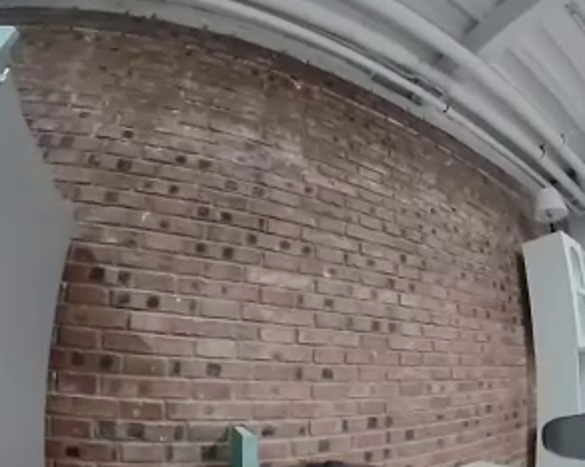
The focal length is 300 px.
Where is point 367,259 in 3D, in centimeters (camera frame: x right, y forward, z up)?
(27.8, 110.2, -9.0)

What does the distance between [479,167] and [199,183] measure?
1.686 meters

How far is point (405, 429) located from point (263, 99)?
1373 mm

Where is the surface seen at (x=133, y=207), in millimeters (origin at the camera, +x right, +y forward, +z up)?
(-457, 853, 91)

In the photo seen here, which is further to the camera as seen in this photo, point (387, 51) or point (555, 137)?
point (555, 137)

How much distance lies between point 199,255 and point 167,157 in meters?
0.341

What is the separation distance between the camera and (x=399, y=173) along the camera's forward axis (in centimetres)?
137.0

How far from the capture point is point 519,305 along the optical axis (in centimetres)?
144.2

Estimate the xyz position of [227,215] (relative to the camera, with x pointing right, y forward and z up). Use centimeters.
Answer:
(-20.1, 95.4, 5.9)

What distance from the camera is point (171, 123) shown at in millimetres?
1008

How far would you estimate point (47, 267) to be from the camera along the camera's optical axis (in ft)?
1.858

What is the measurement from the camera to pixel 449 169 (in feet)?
5.188

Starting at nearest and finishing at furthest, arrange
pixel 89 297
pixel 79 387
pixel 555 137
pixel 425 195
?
pixel 79 387 → pixel 89 297 → pixel 425 195 → pixel 555 137

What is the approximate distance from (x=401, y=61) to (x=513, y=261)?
1.269 metres

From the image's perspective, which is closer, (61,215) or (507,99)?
(61,215)

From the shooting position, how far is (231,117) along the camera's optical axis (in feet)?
3.650

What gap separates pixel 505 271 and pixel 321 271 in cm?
121.2

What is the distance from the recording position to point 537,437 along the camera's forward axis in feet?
3.498

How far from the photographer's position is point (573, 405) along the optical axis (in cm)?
95.5

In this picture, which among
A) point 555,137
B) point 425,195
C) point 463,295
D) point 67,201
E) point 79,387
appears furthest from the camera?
point 555,137

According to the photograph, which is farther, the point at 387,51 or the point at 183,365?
the point at 387,51

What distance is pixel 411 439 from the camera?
870 millimetres

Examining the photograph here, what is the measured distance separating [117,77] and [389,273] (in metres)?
1.221
